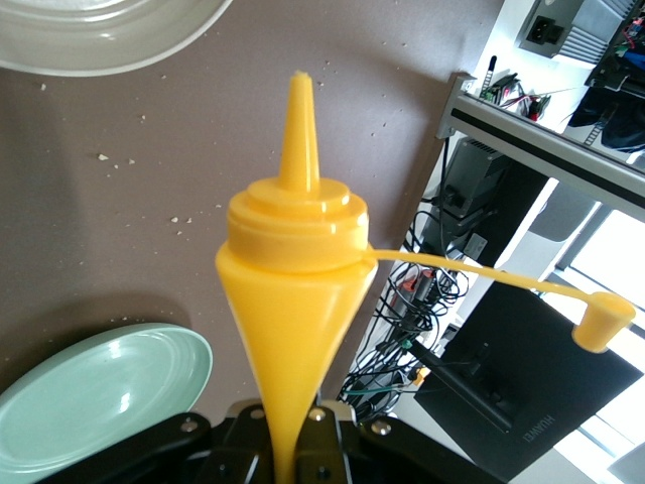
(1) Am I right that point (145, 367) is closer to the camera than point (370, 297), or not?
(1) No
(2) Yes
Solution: (2) Yes
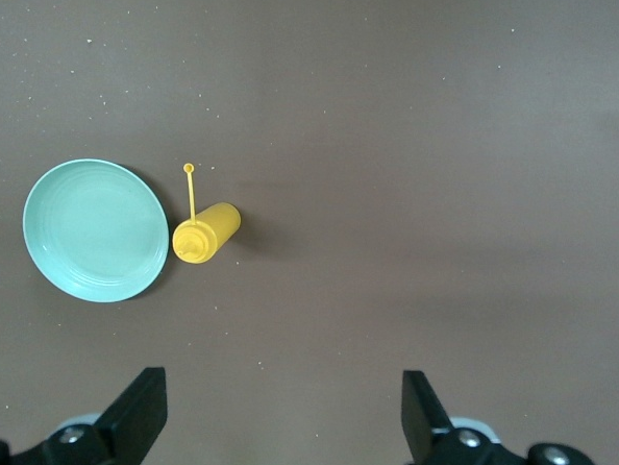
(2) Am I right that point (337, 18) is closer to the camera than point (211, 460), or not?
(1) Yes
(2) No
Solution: (1) Yes
